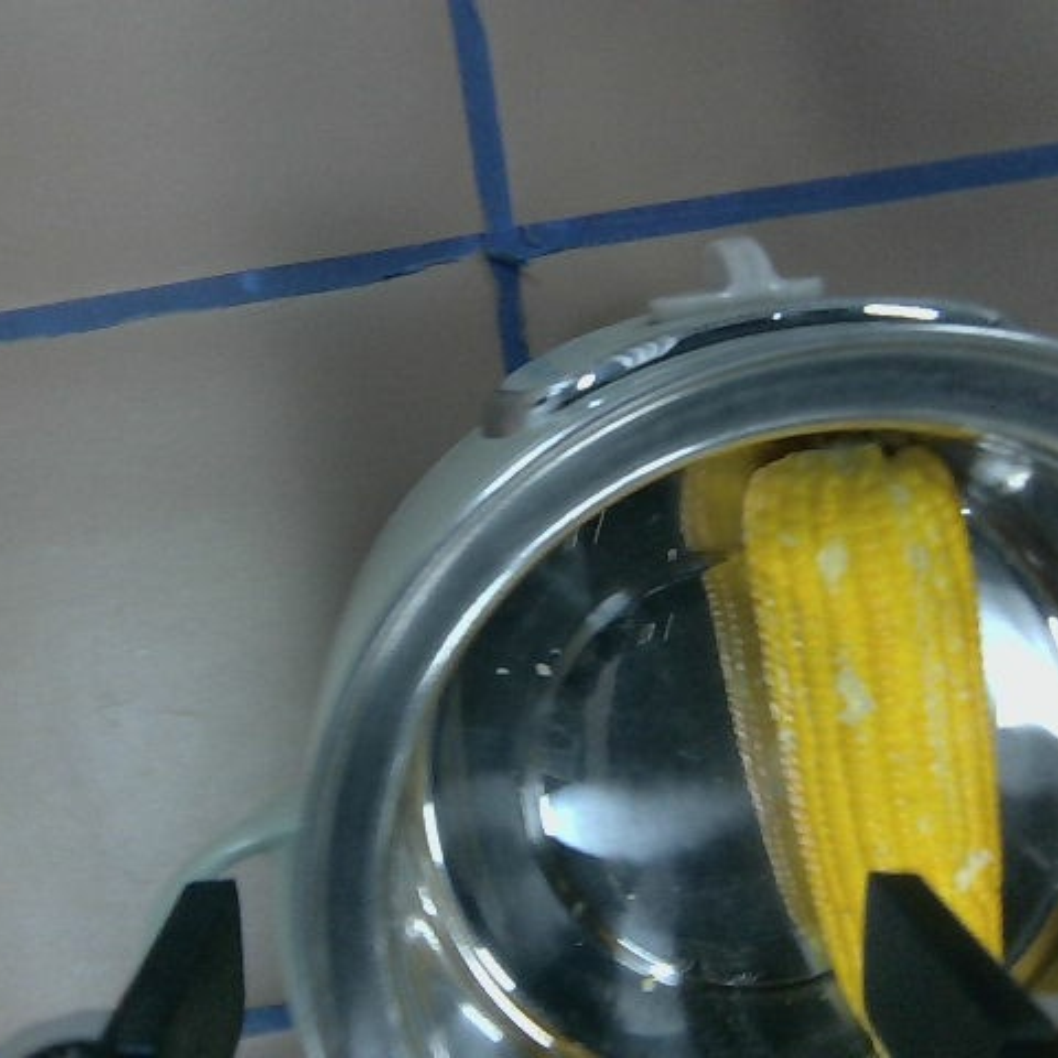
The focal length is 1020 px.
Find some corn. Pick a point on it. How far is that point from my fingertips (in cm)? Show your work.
Where the fingertips would meet: at (543, 898), depth ≈ 16.0 cm
Corn: at (847, 596), depth ≈ 25.5 cm
Forward = object depth - fingertip depth = 25.5 - 16.0 = 9.5 cm
Right of the fingertips ≈ 8.3 cm
Down from the fingertips ≈ -4.1 cm
Total distance = √(forward² + right² + down²) = √(9.5² + 8.3² + (-4.1)²) = 13.3 cm
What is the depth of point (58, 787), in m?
0.351
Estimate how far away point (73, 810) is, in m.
0.352
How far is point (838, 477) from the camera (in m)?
0.255
